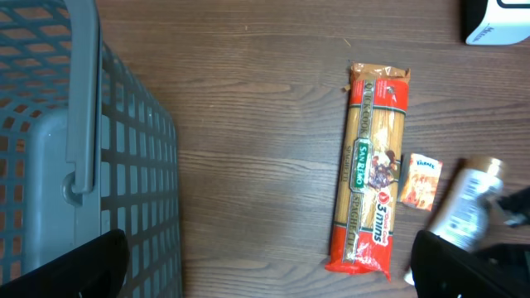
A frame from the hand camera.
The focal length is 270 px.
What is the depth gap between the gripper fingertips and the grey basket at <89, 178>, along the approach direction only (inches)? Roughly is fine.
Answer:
3 in
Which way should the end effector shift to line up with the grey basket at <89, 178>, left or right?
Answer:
Left
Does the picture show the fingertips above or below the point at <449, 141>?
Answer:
Below
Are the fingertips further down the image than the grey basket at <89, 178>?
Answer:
Yes
